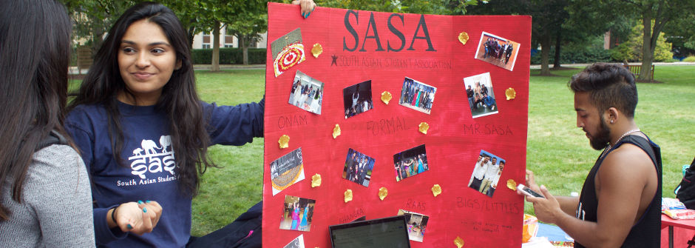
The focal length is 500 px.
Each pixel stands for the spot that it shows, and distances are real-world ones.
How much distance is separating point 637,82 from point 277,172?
21241mm

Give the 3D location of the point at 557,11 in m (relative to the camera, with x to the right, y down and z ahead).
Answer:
(10.60, -5.68, 25.28)

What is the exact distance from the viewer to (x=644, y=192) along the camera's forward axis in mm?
2150

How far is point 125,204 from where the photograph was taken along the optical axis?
1.53m

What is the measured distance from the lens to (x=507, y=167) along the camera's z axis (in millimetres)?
2812

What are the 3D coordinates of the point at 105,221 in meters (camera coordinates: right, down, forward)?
(-0.75, 0.30, 1.54)

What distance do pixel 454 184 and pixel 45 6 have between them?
2.25m

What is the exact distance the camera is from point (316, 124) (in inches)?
94.7

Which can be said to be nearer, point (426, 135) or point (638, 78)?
point (426, 135)

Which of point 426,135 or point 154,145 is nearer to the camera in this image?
point 154,145

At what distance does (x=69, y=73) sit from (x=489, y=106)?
2.08 metres

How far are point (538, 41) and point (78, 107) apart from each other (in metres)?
30.1

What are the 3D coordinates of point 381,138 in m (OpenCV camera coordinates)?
(0.18, 0.08, 2.67)

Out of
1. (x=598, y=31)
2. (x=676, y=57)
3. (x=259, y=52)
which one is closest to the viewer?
(x=598, y=31)

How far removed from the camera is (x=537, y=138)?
858 cm

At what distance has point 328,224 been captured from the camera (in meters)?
2.56

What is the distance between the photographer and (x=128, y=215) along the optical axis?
1498 millimetres

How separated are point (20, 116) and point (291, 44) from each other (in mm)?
1246

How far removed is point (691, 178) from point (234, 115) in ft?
10.4

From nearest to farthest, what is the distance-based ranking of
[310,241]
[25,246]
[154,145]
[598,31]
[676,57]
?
[25,246], [154,145], [310,241], [598,31], [676,57]

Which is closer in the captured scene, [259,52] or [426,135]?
[426,135]

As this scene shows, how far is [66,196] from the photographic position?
1170mm

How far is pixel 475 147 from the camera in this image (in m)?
2.83
